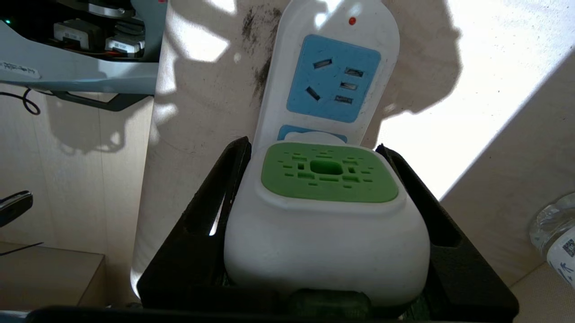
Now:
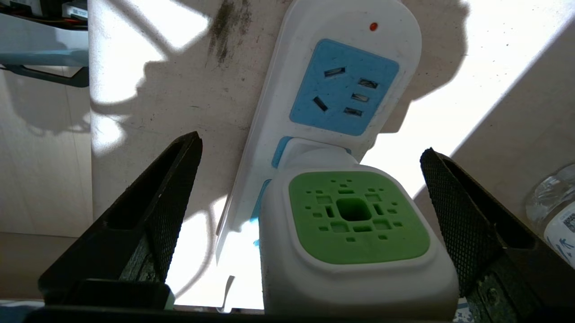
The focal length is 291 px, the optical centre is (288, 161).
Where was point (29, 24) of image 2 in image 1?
[77, 56]
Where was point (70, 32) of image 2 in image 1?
[111, 63]
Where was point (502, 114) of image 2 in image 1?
[499, 148]
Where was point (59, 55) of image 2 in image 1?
[99, 83]
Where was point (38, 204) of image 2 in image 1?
[63, 219]
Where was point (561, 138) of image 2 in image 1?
[556, 170]
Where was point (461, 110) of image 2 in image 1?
[462, 145]
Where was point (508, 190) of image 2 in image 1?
[511, 216]
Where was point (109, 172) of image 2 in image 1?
[163, 191]
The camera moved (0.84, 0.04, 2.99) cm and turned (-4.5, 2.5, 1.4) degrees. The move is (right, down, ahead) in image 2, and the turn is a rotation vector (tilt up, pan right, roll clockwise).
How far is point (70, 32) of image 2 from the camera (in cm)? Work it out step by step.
In image 1: (111, 63)
Lens distortion: small
Without the rotation = (111, 63) rotated by (4.5, -2.5, -1.4) degrees = (85, 38)
Parallax in x = 85 - 70 = 15 px
Pixels from centre = 85 - 288 = -203 px
Depth = (focal length * move right - pixels from centre * move ahead) / parallax = (291 * 0.84 - (-203) * 2.99) / 15 = (244.44 - (-606.97)) / 15 = 851.41 / 15 = 56.8 cm
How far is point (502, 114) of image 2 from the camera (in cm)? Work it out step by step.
In image 1: (499, 148)
Lens distortion: small
Without the rotation = (499, 148) rotated by (4.5, -2.5, -1.4) degrees = (481, 121)
Parallax in x = 481 - 502 = -21 px
Pixels from centre = 481 - 288 = 193 px
Depth = (focal length * move right - pixels from centre * move ahead) / parallax = (291 * 0.84 - 193 * 2.99) / (-21) = (244.44 - 577.07) / (-21) = -332.63 / (-21) = 15.8 cm
